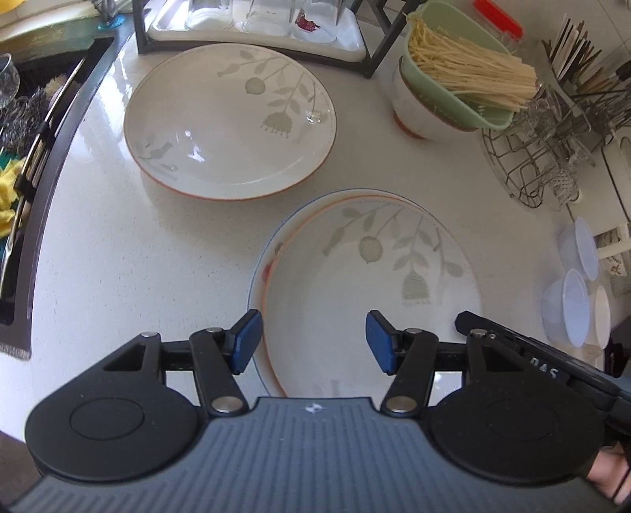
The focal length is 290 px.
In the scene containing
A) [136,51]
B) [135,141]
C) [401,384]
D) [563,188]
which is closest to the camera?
[401,384]

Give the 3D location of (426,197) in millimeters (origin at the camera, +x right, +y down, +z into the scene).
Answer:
(120, -56, 305)

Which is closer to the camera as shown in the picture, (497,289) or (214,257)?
(214,257)

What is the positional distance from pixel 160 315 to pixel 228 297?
0.055 metres

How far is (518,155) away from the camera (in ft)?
1.352

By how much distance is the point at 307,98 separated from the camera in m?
0.264

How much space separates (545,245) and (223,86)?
1.660 ft

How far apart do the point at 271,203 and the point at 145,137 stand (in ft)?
0.408

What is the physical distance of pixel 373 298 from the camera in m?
0.235

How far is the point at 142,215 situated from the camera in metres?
0.208

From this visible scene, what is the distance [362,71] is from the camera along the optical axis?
1.074 ft

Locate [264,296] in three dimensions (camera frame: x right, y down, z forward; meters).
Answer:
(-0.034, 0.032, 0.191)

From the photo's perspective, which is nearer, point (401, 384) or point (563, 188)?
point (401, 384)

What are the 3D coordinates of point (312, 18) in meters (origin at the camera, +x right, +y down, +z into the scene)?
(-0.004, -0.295, 0.297)

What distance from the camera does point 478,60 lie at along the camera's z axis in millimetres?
216

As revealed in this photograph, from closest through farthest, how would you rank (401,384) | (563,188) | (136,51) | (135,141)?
(401,384), (135,141), (136,51), (563,188)

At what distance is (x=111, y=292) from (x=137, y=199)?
78 millimetres

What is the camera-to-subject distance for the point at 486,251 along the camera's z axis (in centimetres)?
31.5

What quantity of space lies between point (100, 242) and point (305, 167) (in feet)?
0.587

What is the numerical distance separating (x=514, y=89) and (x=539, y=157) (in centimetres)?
34.7

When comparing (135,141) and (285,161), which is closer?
(135,141)

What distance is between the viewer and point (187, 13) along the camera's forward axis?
0.256 m

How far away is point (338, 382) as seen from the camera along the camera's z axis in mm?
212
